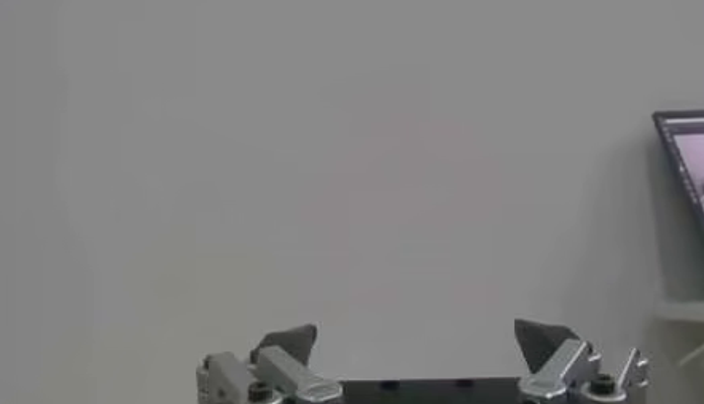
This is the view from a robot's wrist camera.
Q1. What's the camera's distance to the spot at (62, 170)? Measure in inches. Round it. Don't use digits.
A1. Twenty-four inches.

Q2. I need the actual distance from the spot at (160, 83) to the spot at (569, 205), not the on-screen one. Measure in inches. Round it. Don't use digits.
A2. Twenty inches.

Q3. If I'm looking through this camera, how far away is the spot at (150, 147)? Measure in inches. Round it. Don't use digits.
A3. Twenty-four inches.

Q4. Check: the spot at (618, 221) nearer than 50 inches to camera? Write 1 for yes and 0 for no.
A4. 1

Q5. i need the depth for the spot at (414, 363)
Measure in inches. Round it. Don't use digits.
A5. Twenty-three inches.

